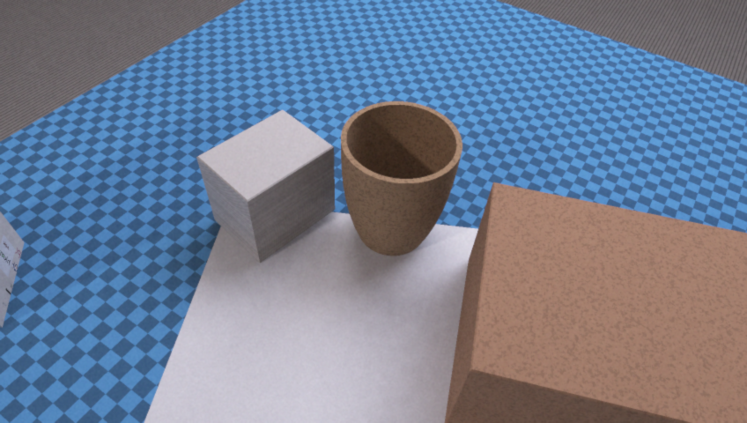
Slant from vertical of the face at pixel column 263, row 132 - 90°
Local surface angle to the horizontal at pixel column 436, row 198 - 88°
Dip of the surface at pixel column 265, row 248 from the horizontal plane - 90°
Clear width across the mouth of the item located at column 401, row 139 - 68 mm
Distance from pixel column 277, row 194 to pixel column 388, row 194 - 75 mm
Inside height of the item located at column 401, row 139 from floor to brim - 86 mm
